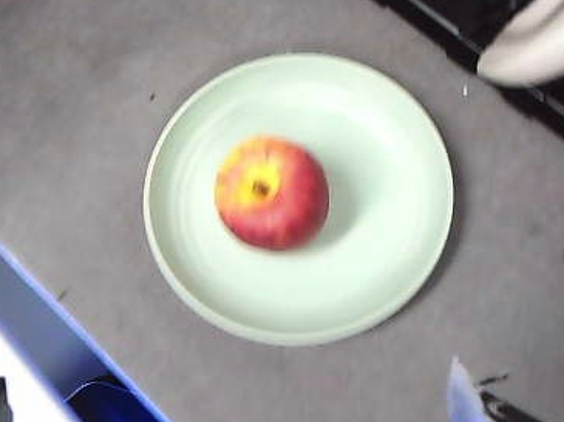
Query: Tell me the along-axis distance from the gripper's tips to the apple. (Unit: millimetres)
Result: Approximately 277 mm
Query: Along the approach axis only, how far from the fingertips to the green plate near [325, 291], in millimetres?
Result: Approximately 297 mm
Query: lateral delta fingertips to the apple
(Unit: millimetres)
Result: 21 mm to the right
Query: Test item: indicate whether the green plate is located left or right of the gripper.
Result: Right
